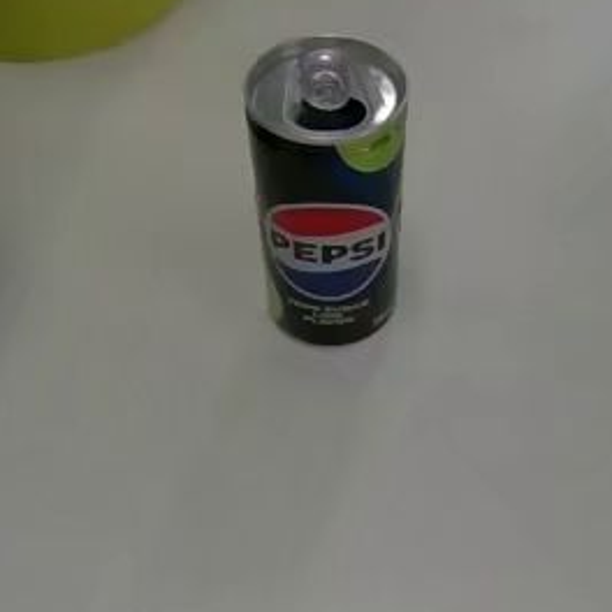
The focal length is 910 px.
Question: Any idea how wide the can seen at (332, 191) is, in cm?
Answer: 4.8

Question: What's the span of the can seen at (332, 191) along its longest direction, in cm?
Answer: 11.3

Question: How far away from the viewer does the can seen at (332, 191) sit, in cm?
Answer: 29.0

